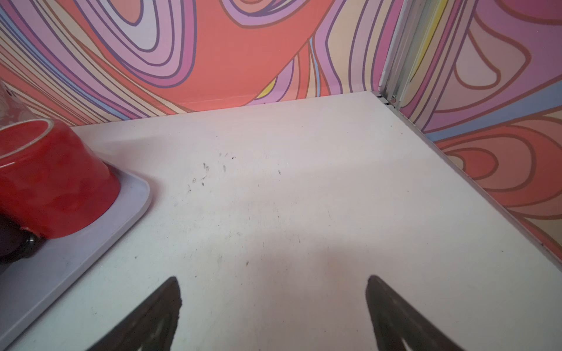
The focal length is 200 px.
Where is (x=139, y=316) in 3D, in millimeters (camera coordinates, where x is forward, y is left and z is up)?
(70, 46, -47)

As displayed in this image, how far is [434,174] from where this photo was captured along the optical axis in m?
0.227

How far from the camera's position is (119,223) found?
211 mm

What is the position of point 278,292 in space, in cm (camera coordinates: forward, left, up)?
(15.7, -0.7, -8.9)

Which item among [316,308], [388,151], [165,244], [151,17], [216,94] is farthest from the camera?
[216,94]

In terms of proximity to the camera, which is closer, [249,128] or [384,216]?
[384,216]

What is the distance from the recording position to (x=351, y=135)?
0.292 meters

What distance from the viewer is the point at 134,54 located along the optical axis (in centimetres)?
34.5

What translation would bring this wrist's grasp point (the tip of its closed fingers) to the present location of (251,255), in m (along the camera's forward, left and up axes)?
(0.085, 0.016, -0.019)

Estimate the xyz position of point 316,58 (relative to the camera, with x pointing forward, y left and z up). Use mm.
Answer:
(371, -89, 206)

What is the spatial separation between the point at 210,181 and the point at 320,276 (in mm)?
161

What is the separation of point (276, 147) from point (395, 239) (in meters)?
0.176

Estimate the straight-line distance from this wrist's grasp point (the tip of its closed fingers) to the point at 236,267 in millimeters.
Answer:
87

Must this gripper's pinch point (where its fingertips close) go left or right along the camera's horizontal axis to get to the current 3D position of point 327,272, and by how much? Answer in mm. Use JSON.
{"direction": "right", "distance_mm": 49}

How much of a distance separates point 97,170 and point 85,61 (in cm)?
26.4

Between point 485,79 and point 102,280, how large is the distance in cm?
47.6

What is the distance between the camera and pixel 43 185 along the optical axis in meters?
0.172

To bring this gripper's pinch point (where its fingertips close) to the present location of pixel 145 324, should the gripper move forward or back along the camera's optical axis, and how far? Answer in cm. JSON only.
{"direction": "back", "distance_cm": 2.6}

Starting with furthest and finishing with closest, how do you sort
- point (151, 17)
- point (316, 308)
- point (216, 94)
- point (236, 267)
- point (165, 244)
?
point (216, 94) > point (151, 17) > point (165, 244) > point (236, 267) > point (316, 308)

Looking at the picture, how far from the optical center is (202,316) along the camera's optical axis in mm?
150

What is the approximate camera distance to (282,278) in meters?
0.164

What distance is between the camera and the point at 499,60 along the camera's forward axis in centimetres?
23.5

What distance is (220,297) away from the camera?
0.158 metres

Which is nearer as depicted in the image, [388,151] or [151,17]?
[388,151]

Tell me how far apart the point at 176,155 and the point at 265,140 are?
5.15 inches

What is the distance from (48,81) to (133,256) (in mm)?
401
